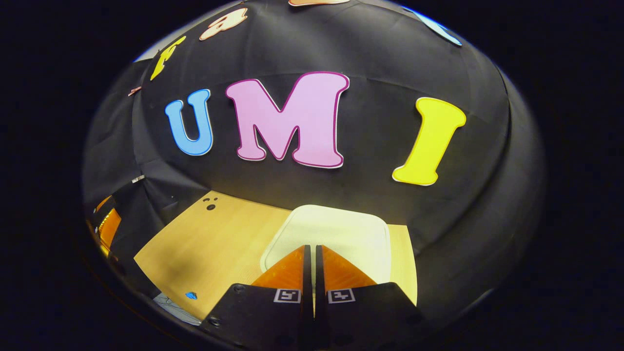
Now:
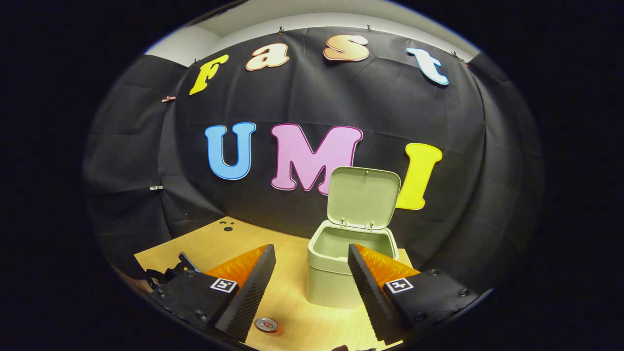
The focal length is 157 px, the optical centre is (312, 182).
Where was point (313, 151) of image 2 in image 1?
[279, 108]
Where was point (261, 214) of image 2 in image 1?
[240, 187]
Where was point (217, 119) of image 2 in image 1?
[173, 95]
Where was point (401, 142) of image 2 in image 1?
[410, 94]
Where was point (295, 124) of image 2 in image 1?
[252, 79]
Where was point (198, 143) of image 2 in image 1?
[162, 124]
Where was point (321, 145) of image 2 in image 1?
[288, 99]
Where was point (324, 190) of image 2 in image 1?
[301, 158]
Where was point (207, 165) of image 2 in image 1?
[175, 143]
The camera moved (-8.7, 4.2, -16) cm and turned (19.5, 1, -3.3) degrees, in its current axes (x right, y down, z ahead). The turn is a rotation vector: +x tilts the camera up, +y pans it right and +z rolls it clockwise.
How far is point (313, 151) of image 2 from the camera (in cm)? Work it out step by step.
In image 1: (279, 108)
Lens distortion: too large to triangulate
Depth ≈ 58.4 cm
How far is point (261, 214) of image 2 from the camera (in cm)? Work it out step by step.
In image 1: (240, 187)
Lens distortion: too large to triangulate
Depth ≈ 80.0 cm
